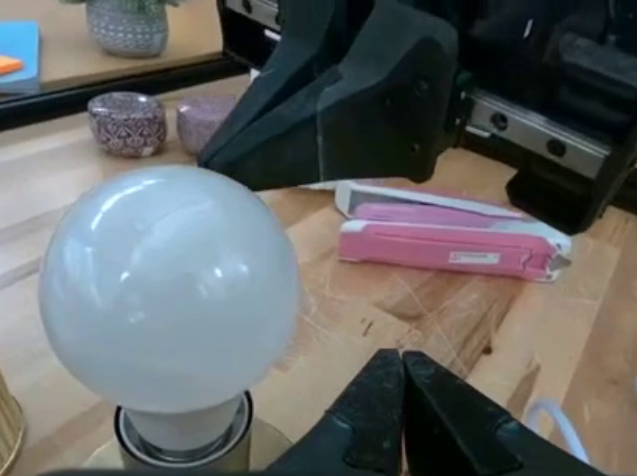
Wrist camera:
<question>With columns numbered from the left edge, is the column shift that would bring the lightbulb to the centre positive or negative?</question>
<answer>positive</answer>
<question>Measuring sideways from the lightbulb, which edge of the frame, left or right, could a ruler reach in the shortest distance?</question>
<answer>left</answer>
